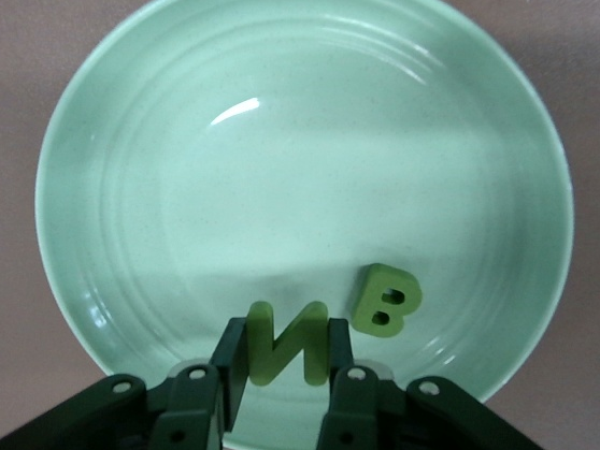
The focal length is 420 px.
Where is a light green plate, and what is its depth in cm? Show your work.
Location: (286, 126)
Edges: (38, 166), (570, 188)
Size in the image = √((570 - 38)² + (188 - 166)²) = 532 px
Physical size ≈ 18.8 cm
Depth = focal length · physical size / size in the image = 420 · 18.8 / 532 = 14.8 cm
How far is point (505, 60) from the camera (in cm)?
13.1
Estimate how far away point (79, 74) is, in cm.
13.9
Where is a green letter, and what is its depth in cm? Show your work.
Location: (391, 292)
Edges: (377, 336), (399, 269)
Size in the image = √((399 - 377)² + (336 - 269)²) = 71 px
Physical size ≈ 3.2 cm
Depth = focal length · physical size / size in the image = 420 · 3.2 / 71 = 18.9 cm
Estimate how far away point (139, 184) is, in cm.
17.2
